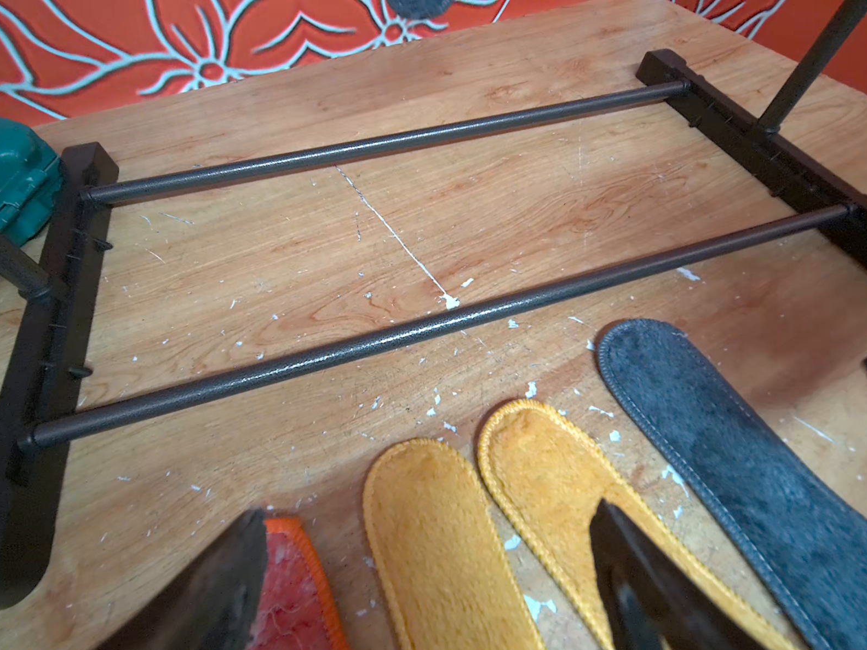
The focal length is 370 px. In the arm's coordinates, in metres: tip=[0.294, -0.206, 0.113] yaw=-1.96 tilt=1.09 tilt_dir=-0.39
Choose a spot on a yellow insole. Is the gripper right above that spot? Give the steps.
Yellow insole: at (451, 590)
Spot straight below the gripper: (415, 559)
Offset right in the image ≈ 0.017 m
Offset up in the image ≈ -0.012 m
Image right, in the arm's axes = (cos(yaw), sin(yaw)) = (cos(-1.96), sin(-1.96)) = (-0.379, -0.925)
Image up, in the arm's axes = (-sin(yaw), cos(yaw)) = (0.925, -0.379)
Move = offset right × image right + offset up × image up = 0.017 × (-0.379, -0.925) + (-0.012) × (0.925, -0.379) = (-0.018, -0.011) m
New position = tip + move = (0.294, -0.206) + (-0.018, -0.011) = (0.276, -0.217) m
Distance to move = √((-0.018)² + (-0.011)²) = 0.021 m
Lined up (within 0.02 m)? 0.021 ≥ 0.02, so no
